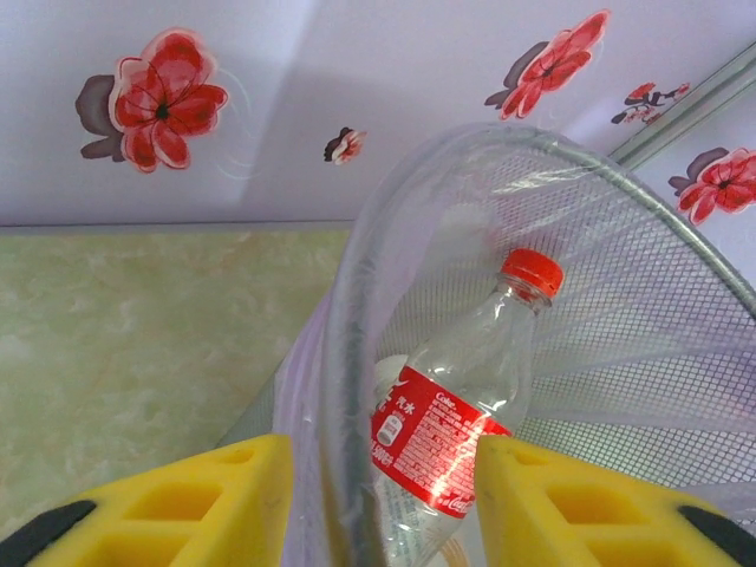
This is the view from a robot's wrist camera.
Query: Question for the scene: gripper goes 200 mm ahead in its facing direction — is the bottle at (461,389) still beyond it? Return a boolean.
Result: false
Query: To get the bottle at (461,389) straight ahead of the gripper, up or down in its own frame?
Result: It's down.
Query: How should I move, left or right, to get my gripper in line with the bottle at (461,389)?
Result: My answer: right.
